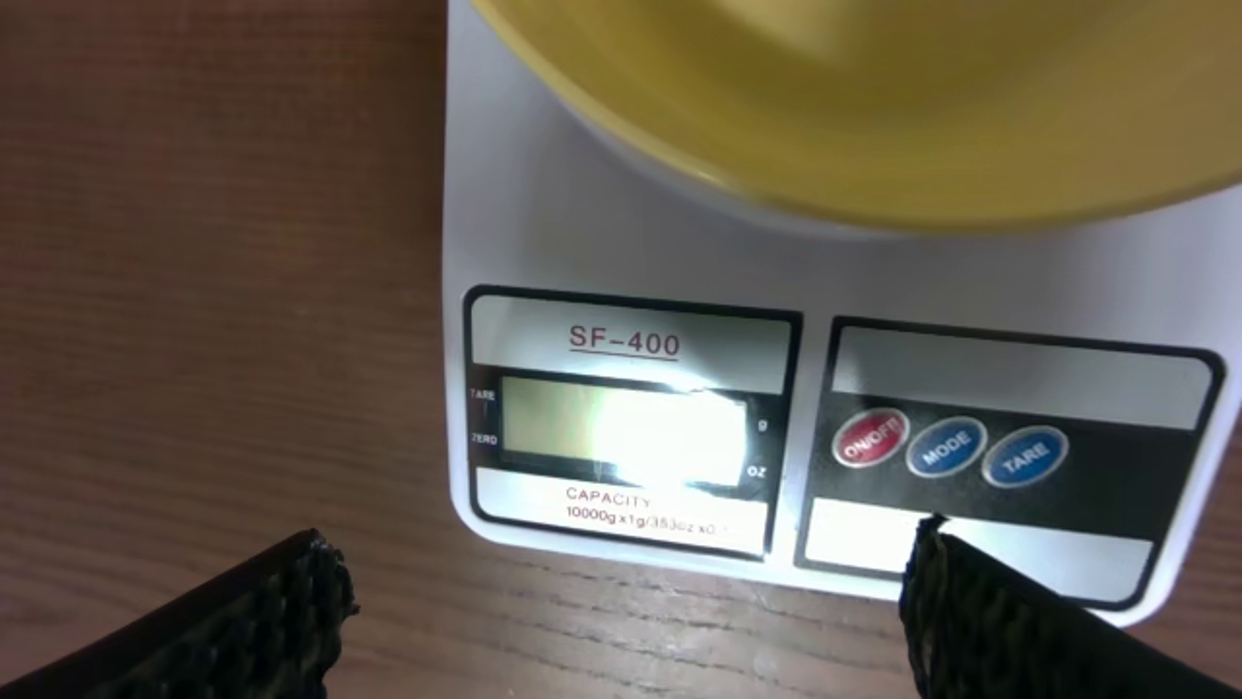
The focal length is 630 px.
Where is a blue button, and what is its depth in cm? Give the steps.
Pixel: (946, 447)
Endpoints: (908, 466), (984, 428)
Apparent size = √((984 - 908)² + (466 - 428)²) = 85 px
Real size ≈ 1.6 cm
Distance = focal length · real size / apparent size = 630 · 1.6 / 85 = 11.9 cm
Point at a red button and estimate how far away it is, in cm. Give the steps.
Pixel: (874, 433)
Endpoints: (834, 455), (907, 419)
Apparent size = √((907 - 834)² + (455 - 419)²) = 81 px
Real size ≈ 1.6 cm
Distance = focal length · real size / apparent size = 630 · 1.6 / 81 = 12.4 cm
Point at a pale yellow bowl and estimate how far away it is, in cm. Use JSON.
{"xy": [951, 115], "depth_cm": 9.0}
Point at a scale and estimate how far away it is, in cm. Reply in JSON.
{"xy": [744, 389], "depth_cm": 12.6}
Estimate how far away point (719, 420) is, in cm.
12.9
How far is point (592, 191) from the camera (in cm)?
12.1
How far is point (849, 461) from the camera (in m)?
0.127
